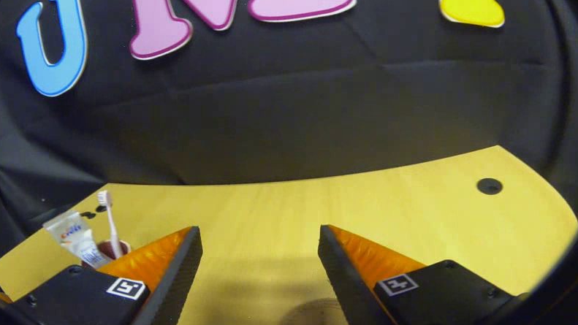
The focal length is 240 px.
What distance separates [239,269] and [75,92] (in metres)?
0.503

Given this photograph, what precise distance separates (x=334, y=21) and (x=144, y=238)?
0.499 meters

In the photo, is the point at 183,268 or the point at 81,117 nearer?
the point at 183,268

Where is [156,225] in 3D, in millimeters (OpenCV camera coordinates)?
(-237, 143, 374)

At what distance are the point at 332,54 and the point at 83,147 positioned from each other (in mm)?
629

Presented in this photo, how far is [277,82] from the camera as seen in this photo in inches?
12.82

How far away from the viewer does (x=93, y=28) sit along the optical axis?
9.32 inches

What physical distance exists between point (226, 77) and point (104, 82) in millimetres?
250

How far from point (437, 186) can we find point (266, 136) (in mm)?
318

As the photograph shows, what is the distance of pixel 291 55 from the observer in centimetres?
29.8

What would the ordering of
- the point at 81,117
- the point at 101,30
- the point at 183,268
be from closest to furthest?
the point at 183,268 < the point at 101,30 < the point at 81,117

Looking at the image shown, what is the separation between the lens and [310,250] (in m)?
0.293

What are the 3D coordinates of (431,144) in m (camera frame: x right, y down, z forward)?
(0.273, -0.027, 0.386)

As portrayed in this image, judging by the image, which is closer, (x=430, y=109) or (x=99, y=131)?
(x=430, y=109)

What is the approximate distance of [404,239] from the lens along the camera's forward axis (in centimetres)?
26.6

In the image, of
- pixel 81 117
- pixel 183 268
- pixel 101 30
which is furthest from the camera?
pixel 81 117

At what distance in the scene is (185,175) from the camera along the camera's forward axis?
47.8 cm

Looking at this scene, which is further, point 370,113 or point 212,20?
point 370,113

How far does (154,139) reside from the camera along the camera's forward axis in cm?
40.9

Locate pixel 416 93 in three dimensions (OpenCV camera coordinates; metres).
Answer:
(0.213, -0.116, 0.327)

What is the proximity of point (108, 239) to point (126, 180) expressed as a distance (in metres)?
0.237

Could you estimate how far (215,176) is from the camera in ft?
1.541

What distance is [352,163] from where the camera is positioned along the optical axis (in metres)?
0.423
